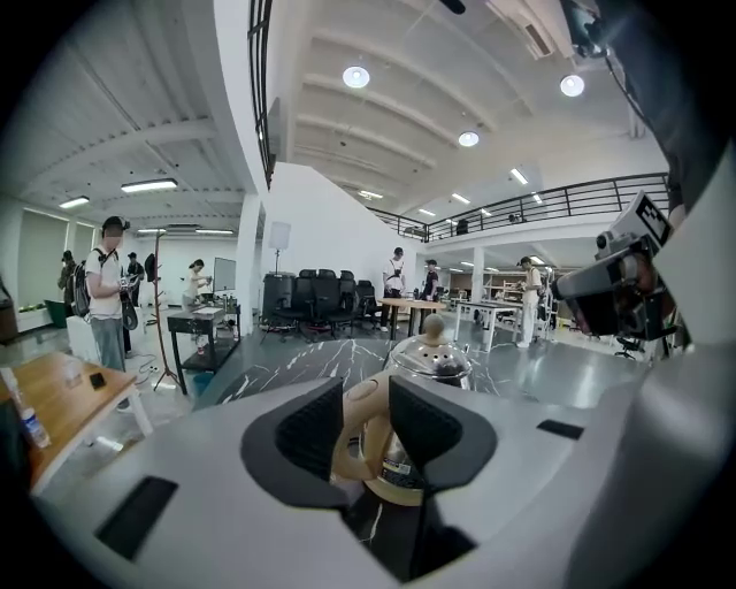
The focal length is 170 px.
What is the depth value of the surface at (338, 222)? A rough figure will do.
Depth: 3.92m.
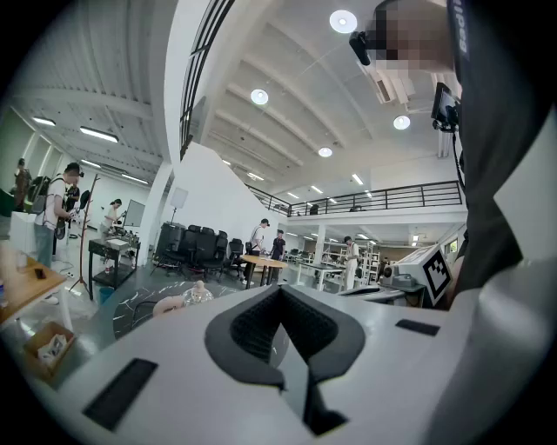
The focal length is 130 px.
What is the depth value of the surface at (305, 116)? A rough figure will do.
Depth: 4.53m.
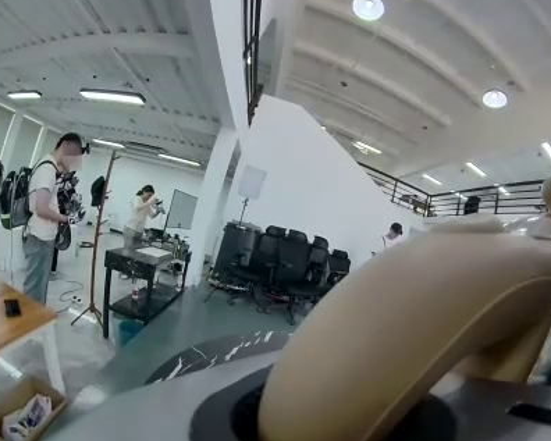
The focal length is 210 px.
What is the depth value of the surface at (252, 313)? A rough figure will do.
Depth: 2.47m.
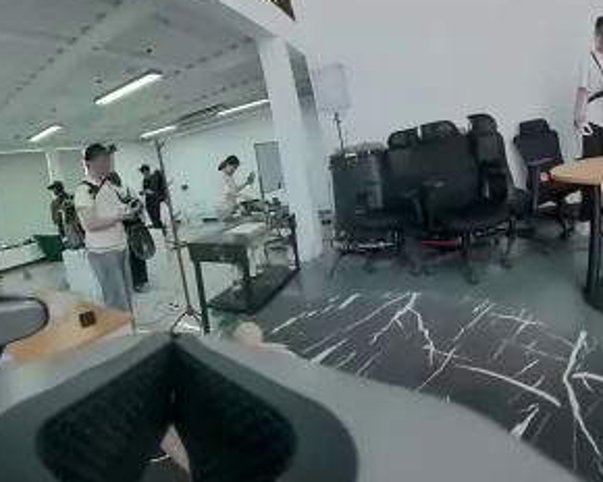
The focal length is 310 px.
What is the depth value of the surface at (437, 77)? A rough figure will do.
Depth: 3.34m.
